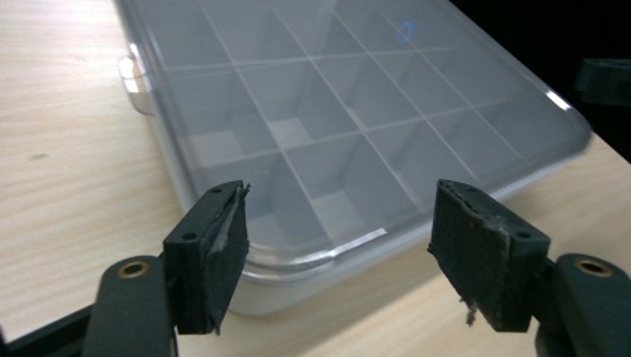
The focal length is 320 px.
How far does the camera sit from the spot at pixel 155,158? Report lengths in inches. 9.0in
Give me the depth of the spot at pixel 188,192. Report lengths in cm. 12.5cm
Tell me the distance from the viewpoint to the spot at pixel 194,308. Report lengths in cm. 6.9cm
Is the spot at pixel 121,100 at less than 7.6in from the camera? no
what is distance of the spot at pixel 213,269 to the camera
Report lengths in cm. 7.2cm
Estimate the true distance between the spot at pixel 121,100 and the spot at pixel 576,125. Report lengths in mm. 359mm
